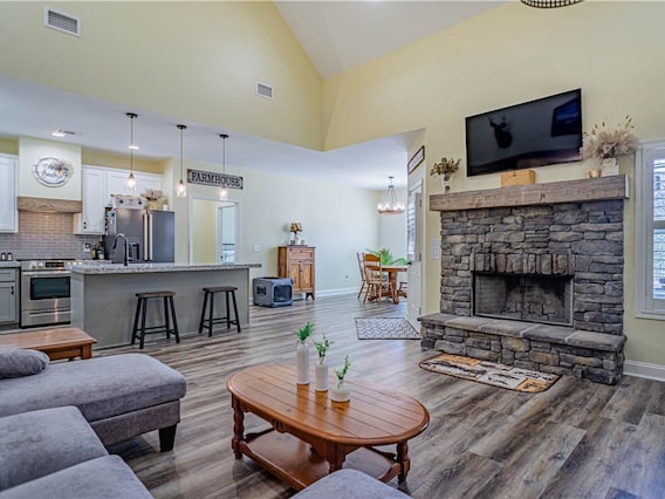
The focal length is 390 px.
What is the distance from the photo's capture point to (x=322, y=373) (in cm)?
225

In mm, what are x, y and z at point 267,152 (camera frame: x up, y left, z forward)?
(1731, 1156, 7091)

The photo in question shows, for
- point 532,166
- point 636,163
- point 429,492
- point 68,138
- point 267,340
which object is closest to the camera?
point 429,492

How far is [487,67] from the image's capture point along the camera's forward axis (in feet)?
15.7

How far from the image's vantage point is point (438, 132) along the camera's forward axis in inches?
209

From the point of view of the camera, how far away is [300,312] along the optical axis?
24.7ft

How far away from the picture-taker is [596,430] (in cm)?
258

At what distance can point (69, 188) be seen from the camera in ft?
22.1

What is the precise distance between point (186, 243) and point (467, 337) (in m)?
5.65

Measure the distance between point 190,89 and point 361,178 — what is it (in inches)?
192

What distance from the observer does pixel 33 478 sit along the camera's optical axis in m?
1.41

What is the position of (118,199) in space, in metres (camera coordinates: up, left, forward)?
(0.86, 3.71, 6.98)

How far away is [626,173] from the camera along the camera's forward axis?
372 centimetres

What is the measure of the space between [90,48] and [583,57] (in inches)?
210

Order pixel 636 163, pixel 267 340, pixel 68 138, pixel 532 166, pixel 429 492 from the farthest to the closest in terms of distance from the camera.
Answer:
pixel 68 138 → pixel 267 340 → pixel 532 166 → pixel 636 163 → pixel 429 492

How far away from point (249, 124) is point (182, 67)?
3.81 feet

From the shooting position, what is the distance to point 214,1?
5399 millimetres

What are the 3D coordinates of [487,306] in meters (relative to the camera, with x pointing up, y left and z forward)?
(-0.71, -1.93, 4.81)

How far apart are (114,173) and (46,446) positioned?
6.79m

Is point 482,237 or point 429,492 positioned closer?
point 429,492

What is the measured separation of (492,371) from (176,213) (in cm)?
624

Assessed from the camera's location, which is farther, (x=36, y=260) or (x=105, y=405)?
(x=36, y=260)

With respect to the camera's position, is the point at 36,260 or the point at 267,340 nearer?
the point at 267,340
